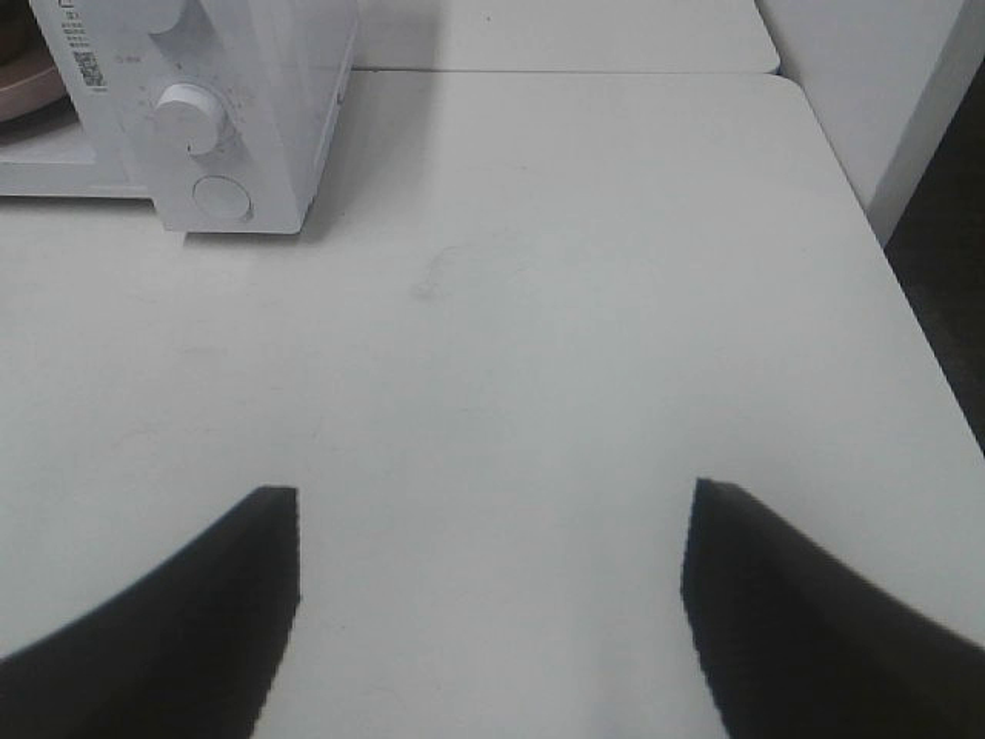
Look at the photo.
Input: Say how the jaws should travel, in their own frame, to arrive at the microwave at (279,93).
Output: left 12.1 cm, up 4.4 cm and forward 39.0 cm
